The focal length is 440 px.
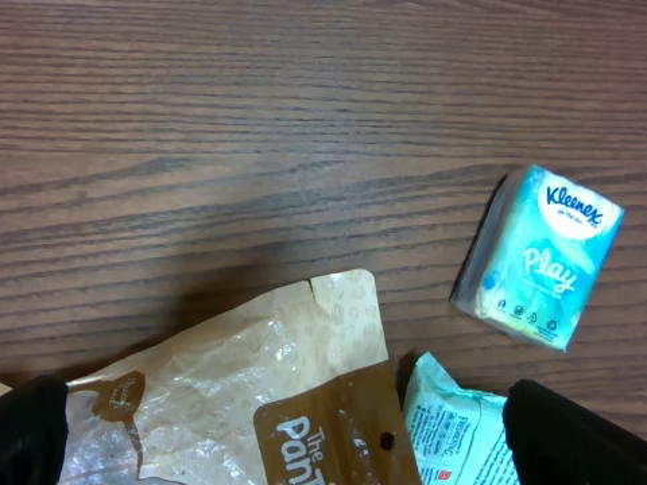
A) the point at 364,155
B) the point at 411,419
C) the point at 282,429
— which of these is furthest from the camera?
the point at 364,155

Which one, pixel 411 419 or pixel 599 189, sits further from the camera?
pixel 599 189

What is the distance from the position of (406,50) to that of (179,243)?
14.9 centimetres

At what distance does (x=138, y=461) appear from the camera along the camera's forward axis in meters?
0.168

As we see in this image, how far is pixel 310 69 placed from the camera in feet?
0.713

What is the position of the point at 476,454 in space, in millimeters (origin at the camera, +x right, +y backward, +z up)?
(68, -199, -95)

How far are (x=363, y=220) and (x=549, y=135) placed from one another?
10.8 centimetres

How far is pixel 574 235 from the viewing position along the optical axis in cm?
20.4

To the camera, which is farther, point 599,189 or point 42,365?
point 599,189

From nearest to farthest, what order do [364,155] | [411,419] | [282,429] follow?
1. [282,429]
2. [411,419]
3. [364,155]

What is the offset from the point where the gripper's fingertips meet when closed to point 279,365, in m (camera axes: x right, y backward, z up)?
(-0.012, -0.083, -0.016)

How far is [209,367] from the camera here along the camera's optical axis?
171 millimetres

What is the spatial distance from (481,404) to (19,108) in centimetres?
25.4

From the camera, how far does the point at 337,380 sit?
0.186 metres

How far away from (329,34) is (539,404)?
19.4 centimetres

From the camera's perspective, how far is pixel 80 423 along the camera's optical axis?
0.166 m

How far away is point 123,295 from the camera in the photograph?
20.5cm

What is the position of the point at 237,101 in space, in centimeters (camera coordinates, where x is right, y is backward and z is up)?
(-4.2, -21.2, 6.9)

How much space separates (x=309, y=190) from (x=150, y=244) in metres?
0.082

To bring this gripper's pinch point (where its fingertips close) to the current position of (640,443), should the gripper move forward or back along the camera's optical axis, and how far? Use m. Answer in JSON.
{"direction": "back", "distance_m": 0.025}

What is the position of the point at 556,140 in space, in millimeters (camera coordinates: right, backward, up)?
(121, -234, 53)

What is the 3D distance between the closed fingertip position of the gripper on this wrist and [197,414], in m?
0.092

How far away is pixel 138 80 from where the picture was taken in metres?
0.206

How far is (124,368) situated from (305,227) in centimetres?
10.4

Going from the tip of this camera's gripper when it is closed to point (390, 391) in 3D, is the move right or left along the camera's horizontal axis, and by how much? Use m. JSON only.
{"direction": "right", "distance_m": 0.035}

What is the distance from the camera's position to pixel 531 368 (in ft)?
0.760

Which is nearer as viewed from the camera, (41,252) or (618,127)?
(41,252)
